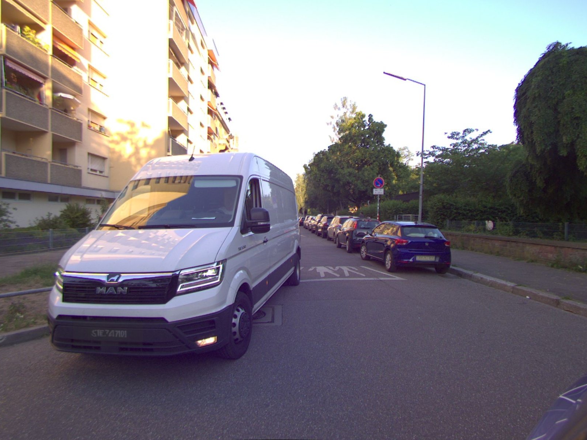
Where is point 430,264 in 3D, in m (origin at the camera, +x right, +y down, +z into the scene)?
(3.71, 1.17, 10.08)

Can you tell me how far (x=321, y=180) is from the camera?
4199cm

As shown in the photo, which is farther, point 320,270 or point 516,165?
point 516,165

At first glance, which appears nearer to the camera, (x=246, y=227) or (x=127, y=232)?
(x=127, y=232)

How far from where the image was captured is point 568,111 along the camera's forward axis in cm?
871

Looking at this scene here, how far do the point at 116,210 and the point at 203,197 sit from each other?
135 centimetres

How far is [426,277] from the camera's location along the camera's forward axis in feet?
31.2

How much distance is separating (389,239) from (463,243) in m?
6.78

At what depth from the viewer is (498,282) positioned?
863cm

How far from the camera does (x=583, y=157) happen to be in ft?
28.0

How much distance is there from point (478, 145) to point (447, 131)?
1.82m

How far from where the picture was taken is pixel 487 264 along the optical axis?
35.2ft

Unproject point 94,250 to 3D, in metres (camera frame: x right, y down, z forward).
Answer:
(-2.01, 0.30, 3.60)

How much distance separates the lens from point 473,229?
53.3ft

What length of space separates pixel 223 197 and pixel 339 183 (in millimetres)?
37505

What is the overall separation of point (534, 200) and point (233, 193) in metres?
12.2

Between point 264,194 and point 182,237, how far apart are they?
2.11 metres

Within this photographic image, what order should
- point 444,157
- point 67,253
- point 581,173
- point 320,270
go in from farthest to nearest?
point 444,157
point 581,173
point 320,270
point 67,253

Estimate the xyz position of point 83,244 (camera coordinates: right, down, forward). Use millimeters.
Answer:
(-2227, 249, 3764)

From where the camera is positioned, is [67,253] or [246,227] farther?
[246,227]

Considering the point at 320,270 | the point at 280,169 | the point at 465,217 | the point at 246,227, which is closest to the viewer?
the point at 246,227

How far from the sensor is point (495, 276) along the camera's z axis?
890 cm

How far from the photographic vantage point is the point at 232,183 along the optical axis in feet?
15.4
